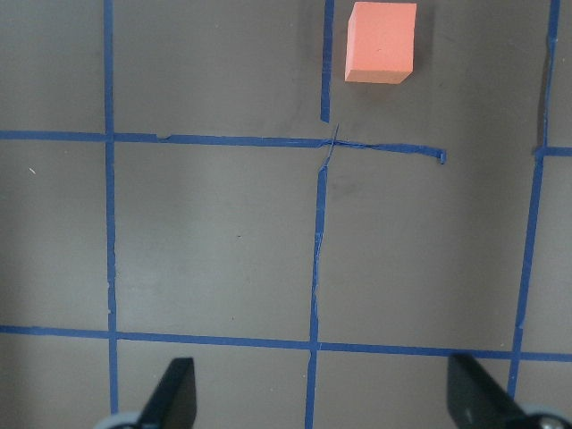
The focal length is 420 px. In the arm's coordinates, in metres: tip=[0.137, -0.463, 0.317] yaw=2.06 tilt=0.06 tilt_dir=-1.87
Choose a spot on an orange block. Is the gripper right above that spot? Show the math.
Orange block: at (380, 27)
Spot straight below the gripper: (311, 245)
Gap right in the image ≈ 0.069 m
Gap up in the image ≈ 0.216 m
Image right, in the arm's axes = (cos(yaw), sin(yaw)) = (cos(2.06), sin(2.06)) = (-0.470, 0.883)
Image up, in the arm's axes = (-sin(yaw), cos(yaw)) = (-0.883, -0.470)
Move = gap right × image right + gap up × image up = 0.069 × (-0.470, 0.883) + 0.216 × (-0.883, -0.470) = (-0.223, -0.041) m
Goal = tip + move = (0.137, -0.463) + (-0.223, -0.041) = (-0.086, -0.504) m
Distance to move = √((-0.223)² + (-0.041)²) = 0.227 m
Lined up (within 0.02 m)? 0.227 ≥ 0.02, so no
